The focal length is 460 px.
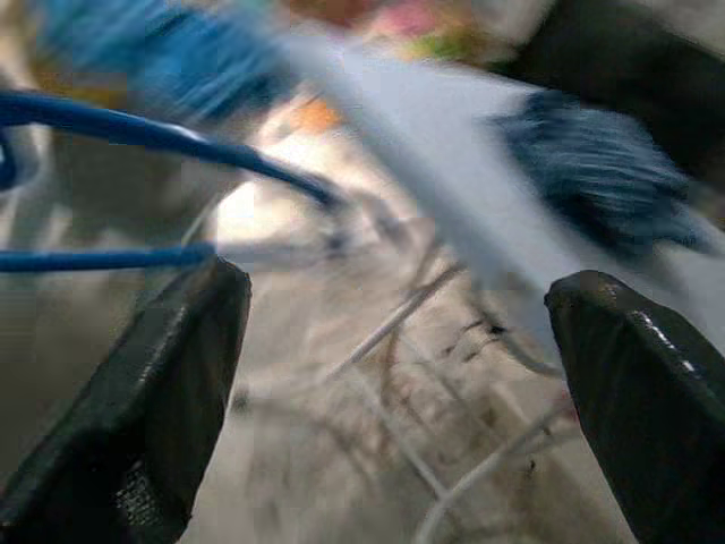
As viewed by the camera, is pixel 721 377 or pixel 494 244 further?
pixel 494 244

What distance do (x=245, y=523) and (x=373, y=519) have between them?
0.255 m

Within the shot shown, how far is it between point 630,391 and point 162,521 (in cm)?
7.4

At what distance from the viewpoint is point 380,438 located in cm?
107.0

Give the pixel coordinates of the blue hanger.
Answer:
[169, 143]

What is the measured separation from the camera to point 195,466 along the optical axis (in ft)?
0.248

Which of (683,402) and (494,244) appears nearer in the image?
(683,402)

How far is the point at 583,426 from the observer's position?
0.286 ft

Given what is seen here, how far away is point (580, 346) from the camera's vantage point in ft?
0.284

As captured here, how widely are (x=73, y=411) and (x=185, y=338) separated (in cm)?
1.7

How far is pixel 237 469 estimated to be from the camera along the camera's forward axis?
89.3 centimetres

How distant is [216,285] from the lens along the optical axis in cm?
8.1

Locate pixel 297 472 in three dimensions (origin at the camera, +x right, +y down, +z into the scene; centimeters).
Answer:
(-13.0, 41.2, 93.4)

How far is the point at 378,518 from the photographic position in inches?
36.44

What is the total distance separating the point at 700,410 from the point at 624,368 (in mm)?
14

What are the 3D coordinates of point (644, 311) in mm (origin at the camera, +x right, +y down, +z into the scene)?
(46, 7, 74)

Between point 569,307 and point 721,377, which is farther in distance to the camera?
point 569,307

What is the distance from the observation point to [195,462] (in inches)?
2.98
